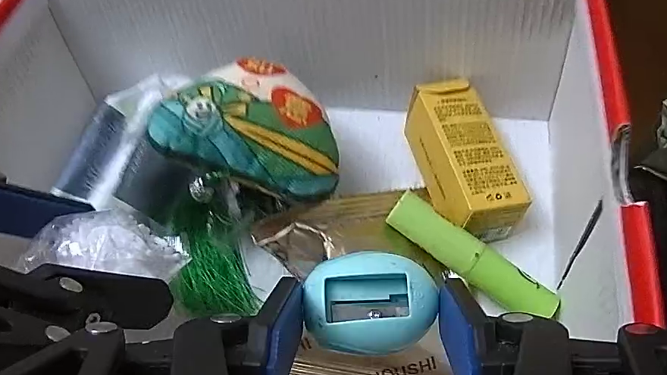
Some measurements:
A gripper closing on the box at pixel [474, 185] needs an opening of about 4.0 cm.
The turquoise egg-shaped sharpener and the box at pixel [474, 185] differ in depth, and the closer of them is the turquoise egg-shaped sharpener.
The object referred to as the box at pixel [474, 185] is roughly 8.0 cm long.
